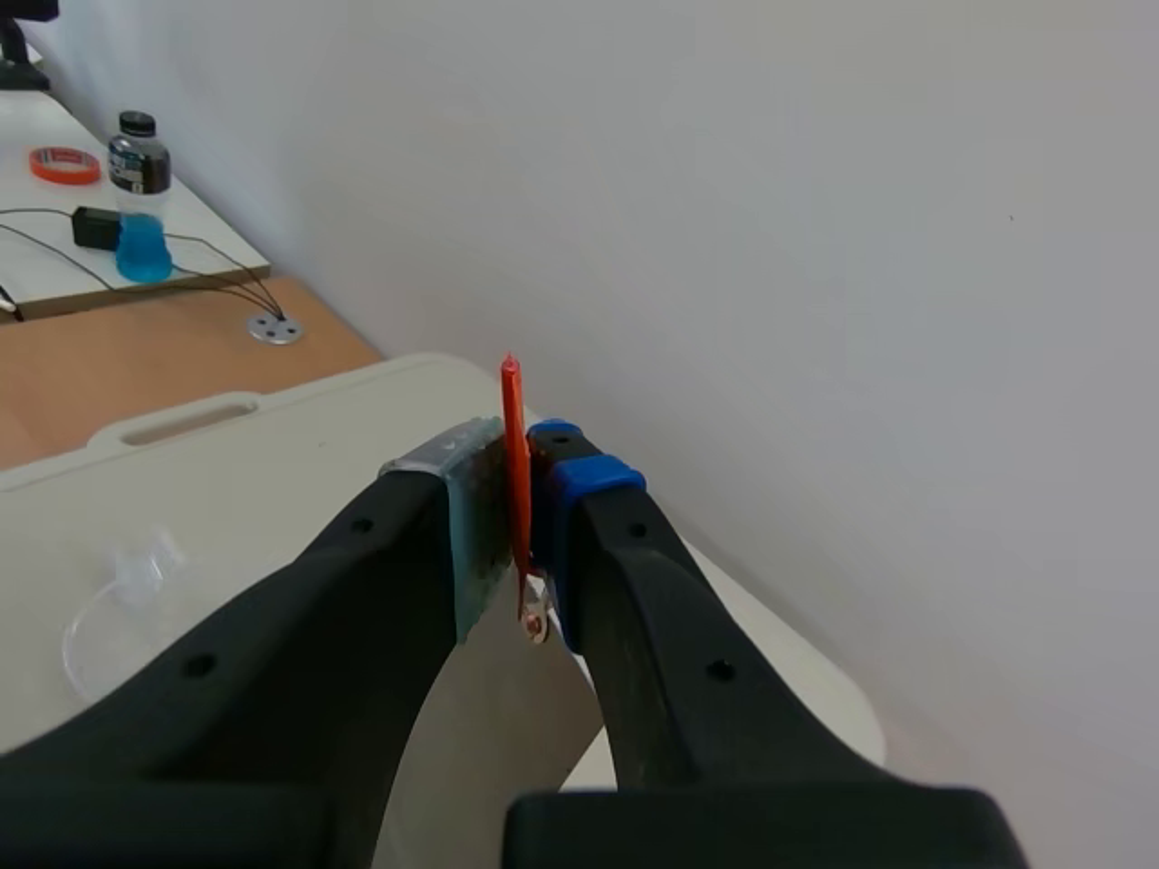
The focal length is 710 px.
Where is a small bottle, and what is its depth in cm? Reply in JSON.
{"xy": [138, 158], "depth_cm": 86.8}
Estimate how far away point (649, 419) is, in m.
0.776
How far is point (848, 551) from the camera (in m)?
0.682
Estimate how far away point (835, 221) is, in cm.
59.2
